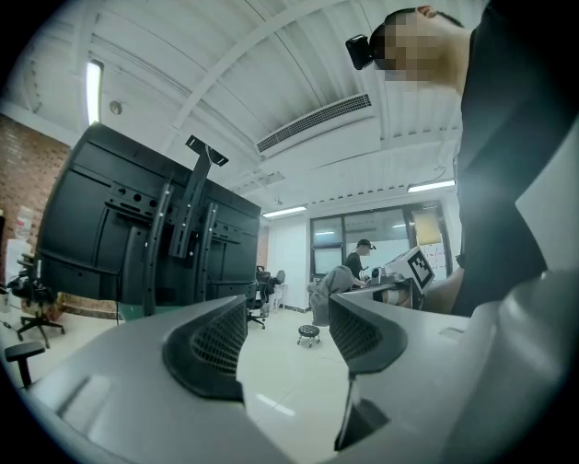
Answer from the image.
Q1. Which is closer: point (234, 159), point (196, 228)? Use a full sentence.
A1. When point (234, 159) and point (196, 228) are compared by distance to the camera, the closer is point (196, 228).

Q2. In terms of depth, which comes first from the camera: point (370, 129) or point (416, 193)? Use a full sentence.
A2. Between point (416, 193) and point (370, 129), the nearer to the camera turns out to be point (370, 129).

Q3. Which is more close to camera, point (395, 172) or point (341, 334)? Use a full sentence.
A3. Out of point (395, 172) and point (341, 334), closest to the camera is point (341, 334).

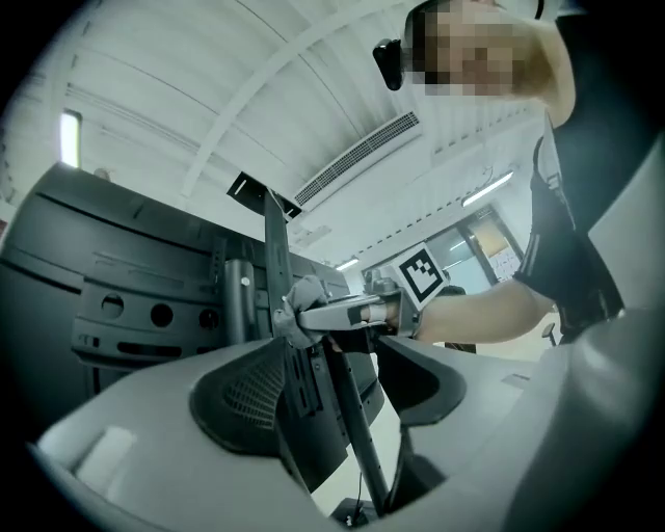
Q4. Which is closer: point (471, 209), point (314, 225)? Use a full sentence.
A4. When point (471, 209) and point (314, 225) are compared by distance to the camera, the closer is point (314, 225).

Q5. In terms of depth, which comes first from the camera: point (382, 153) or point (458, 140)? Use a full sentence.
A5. Between point (458, 140) and point (382, 153), the nearer to the camera turns out to be point (382, 153).

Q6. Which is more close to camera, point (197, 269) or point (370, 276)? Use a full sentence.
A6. Out of point (197, 269) and point (370, 276), closest to the camera is point (370, 276).

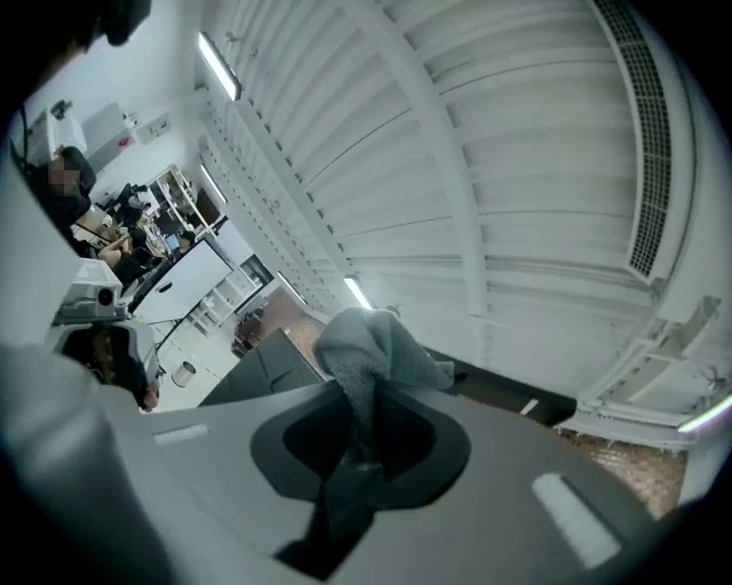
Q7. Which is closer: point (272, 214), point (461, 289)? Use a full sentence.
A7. When point (272, 214) and point (461, 289) are compared by distance to the camera, the closer is point (461, 289).

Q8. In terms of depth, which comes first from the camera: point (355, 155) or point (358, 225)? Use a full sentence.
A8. Between point (358, 225) and point (355, 155), the nearer to the camera turns out to be point (355, 155).

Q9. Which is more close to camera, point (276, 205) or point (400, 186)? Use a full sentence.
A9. Out of point (276, 205) and point (400, 186), closest to the camera is point (400, 186).

